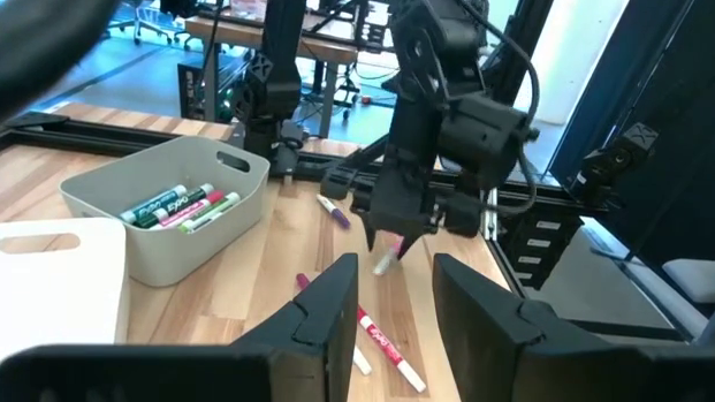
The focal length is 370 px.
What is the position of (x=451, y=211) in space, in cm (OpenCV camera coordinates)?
(9.6, 1.1, 37.9)

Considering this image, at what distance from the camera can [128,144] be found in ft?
2.012

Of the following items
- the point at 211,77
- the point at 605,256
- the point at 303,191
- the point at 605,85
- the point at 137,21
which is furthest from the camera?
the point at 137,21

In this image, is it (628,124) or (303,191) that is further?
(628,124)

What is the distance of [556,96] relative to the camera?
3.745 metres

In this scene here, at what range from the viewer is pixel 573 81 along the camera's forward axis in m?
3.587

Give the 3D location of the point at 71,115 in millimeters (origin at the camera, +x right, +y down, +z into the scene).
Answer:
(-516, -154, 679)

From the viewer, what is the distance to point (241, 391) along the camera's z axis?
3.6 centimetres

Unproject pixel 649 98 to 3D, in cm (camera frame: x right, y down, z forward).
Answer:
(170.2, -59.7, 212.8)

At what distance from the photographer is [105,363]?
36mm

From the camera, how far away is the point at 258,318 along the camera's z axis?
14.99 inches

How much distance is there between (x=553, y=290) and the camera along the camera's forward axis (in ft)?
6.077

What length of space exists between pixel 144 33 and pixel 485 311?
5117 mm

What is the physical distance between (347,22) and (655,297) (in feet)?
7.399

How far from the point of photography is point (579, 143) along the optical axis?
8.707 feet

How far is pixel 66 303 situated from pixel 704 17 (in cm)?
276.8

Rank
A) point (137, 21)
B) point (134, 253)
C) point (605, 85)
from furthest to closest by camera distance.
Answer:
point (137, 21) > point (605, 85) > point (134, 253)

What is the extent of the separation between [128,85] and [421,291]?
3.465 meters

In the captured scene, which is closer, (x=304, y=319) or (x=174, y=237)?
(x=304, y=319)

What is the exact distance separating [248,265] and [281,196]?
6.48 inches

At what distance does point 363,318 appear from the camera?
1.288ft

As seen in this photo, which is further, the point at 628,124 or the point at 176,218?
the point at 628,124

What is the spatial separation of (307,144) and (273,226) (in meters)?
0.284
